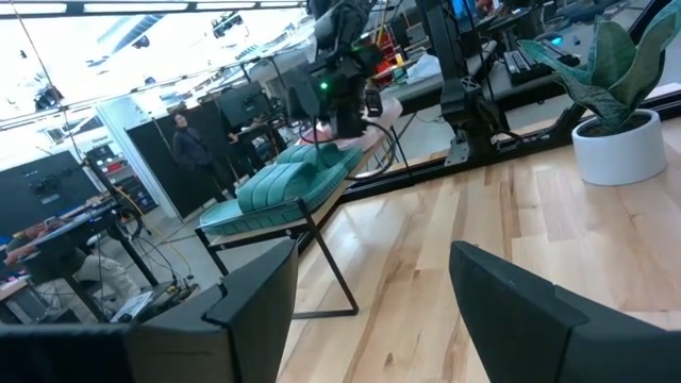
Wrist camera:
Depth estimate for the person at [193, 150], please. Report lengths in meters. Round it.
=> About 4.4 meters
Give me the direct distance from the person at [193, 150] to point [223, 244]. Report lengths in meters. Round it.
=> About 4.4 meters
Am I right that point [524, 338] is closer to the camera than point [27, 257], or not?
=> Yes
